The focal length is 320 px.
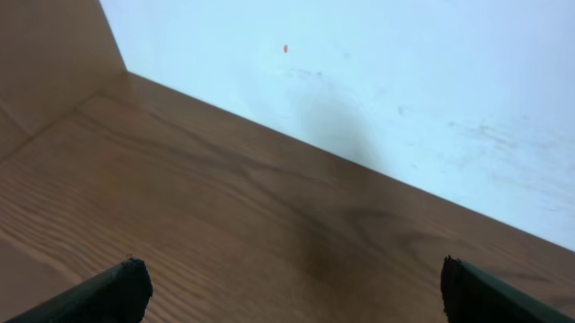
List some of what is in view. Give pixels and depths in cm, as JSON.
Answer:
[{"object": "brown side panel", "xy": [39, 49], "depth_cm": 48.4}, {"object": "pale wall", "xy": [388, 78], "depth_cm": 39.8}]

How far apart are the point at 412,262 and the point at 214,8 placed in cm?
45.1

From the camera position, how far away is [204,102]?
601 mm

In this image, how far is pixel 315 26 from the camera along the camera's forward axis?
0.395 metres

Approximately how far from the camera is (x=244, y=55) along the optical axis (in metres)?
0.479

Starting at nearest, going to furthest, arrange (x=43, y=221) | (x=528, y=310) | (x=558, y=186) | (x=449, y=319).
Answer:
(x=528, y=310) < (x=449, y=319) < (x=558, y=186) < (x=43, y=221)

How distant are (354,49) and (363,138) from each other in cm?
14.4

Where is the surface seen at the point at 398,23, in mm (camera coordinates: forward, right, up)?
(348, 124, 153)

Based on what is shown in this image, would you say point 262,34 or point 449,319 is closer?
point 449,319

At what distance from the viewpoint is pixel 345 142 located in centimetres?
51.0

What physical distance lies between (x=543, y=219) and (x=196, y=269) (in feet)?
1.599

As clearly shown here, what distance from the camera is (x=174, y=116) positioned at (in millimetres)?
573

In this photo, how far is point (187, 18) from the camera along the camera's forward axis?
18.74 inches

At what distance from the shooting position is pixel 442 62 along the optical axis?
1.158 feet

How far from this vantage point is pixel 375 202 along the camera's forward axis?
0.488m

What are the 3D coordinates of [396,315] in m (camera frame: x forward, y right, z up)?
(0.387, 0.137, -0.193)

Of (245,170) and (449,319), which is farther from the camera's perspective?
(245,170)

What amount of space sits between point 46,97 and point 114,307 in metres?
0.584
